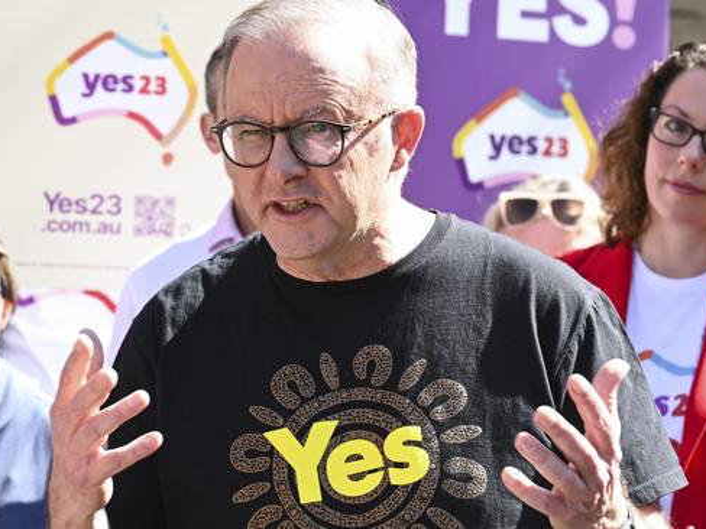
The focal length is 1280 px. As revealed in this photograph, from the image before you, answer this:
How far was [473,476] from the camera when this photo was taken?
191 cm

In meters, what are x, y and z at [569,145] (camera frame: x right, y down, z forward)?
(0.72, -0.40, 4.23)

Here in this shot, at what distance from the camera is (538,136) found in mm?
4203

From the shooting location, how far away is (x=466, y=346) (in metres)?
1.96

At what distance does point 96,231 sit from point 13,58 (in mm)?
594

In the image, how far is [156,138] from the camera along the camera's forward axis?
13.3 feet

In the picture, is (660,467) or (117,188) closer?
(660,467)

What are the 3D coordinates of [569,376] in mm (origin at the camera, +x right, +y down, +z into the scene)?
(326, 169, 1921)

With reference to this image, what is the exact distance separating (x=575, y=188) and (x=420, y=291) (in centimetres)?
229

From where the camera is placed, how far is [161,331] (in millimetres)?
2029

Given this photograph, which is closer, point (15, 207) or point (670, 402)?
point (670, 402)

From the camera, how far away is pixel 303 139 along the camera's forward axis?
1.91 meters

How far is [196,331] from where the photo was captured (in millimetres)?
2035

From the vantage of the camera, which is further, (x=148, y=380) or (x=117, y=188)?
(x=117, y=188)

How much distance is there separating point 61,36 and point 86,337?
7.60 feet

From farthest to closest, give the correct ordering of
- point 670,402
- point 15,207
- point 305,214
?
point 15,207
point 670,402
point 305,214

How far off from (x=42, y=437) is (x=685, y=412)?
173 cm

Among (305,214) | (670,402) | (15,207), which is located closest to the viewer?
(305,214)

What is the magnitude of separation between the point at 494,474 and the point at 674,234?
1455 mm

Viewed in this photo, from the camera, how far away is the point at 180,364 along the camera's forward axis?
2004mm

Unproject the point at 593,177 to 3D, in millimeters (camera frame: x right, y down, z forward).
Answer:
(806, -293, 4264)

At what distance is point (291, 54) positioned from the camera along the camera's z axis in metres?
1.92

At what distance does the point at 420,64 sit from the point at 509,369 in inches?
92.0
